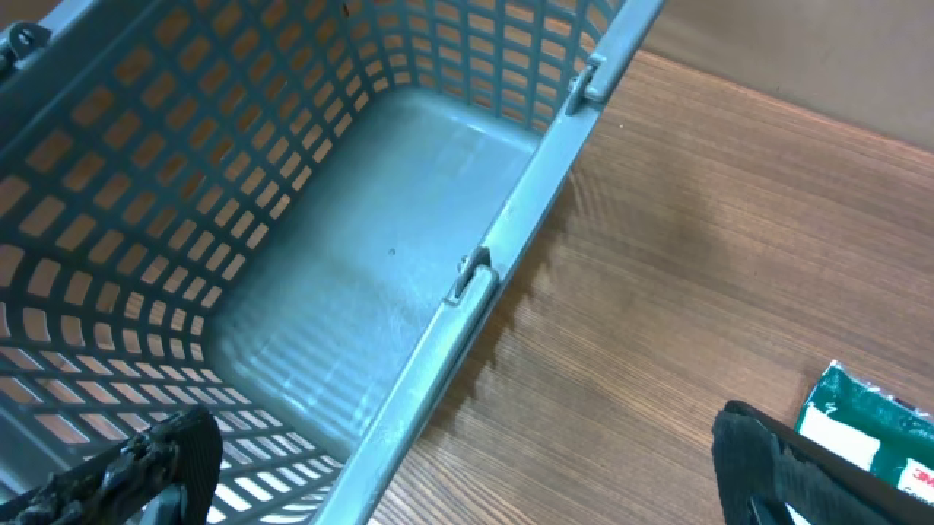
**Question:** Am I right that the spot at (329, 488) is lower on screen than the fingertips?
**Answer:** Yes.

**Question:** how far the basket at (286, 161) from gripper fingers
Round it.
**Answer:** Measured from the fingertips, the basket is 41 centimetres away.

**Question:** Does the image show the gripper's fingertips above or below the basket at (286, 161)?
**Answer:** In the image, the gripper's fingertips are below the basket at (286, 161).

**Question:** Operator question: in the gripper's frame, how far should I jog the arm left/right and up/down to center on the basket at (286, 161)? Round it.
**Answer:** The sideways and vertical offset from the gripper's axis to the basket at (286, 161) is 17 centimetres left and 4 centimetres down.

